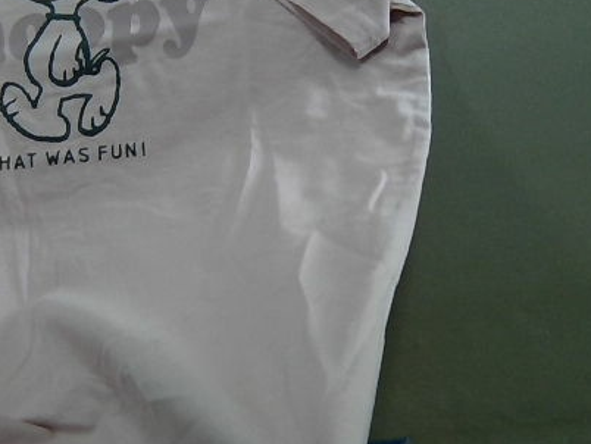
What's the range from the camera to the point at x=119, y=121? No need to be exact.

46 cm or so.

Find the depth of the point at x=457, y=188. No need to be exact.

43 cm, roughly.

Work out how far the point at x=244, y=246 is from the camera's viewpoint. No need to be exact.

Close to 43 cm.

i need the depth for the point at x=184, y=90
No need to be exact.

Somewhere near 46 cm.

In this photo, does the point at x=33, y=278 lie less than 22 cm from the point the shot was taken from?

Nope

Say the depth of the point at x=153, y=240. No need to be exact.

I'd say 45 cm.

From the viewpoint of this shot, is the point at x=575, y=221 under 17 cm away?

Nope

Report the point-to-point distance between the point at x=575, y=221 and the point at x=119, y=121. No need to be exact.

Around 30 cm, point to point.

